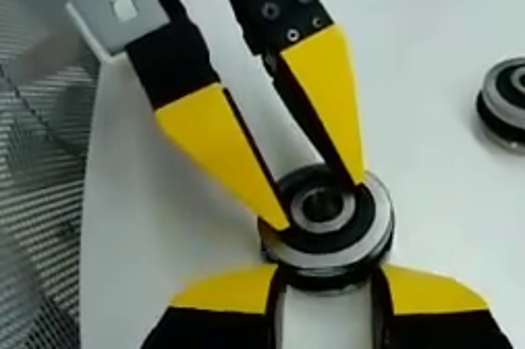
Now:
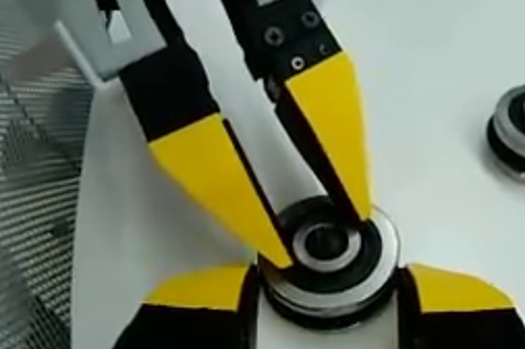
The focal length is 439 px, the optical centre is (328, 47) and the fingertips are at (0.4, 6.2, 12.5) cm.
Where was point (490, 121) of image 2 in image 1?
[480, 92]
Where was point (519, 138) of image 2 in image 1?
[507, 107]
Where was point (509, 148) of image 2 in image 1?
[498, 117]
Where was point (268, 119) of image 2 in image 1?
[266, 90]
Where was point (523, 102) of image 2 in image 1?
[511, 74]
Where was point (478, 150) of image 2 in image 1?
[468, 119]
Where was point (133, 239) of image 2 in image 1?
[140, 221]
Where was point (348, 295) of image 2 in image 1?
[342, 256]
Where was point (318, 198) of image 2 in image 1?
[315, 166]
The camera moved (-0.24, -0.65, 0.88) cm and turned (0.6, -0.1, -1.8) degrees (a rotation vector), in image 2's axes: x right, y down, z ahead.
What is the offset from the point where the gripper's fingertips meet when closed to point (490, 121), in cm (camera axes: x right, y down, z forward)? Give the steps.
Same point in image 1: (480, 92)
Lens distortion: small
With the camera's turn undone = (480, 92) rotated by (-0.6, 0.1, 1.8) degrees = (479, 101)
Parallax in y = 101 - 121 = -20 px
Pixels from centre = 101 - 47 = 54 px
Depth = (focal length * move down - pixels from centre * move ahead) / parallax = (439 * (-0.65) - 54 * 0.88) / (-20) = (-285.35 - 47.52) / (-20) = -332.87 / (-20) = 16.6 cm
Right of the camera ~ 6.5 cm
Down from the camera ~ 3.0 cm
Offset = (right, down, depth) - fingertips = (6.5, 3.0, 16.6) - (0.4, 6.2, 12.5) = (6.1, -3.2, 4.1) cm
Would the fingertips close on that exact spot? no
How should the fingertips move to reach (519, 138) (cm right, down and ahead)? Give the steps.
Same point in image 1: (507, 107)
Lens distortion: too large to triangulate
Depth ~ 14.5 cm
Right of the camera ~ 6.9 cm
Down from the camera ~ 3.3 cm
Offset = (right, down, depth) - fingertips = (6.9, 3.3, 14.5) - (0.4, 6.2, 12.5) = (6.5, -2.9, 2.0) cm
Would the fingertips close on that exact spot? no
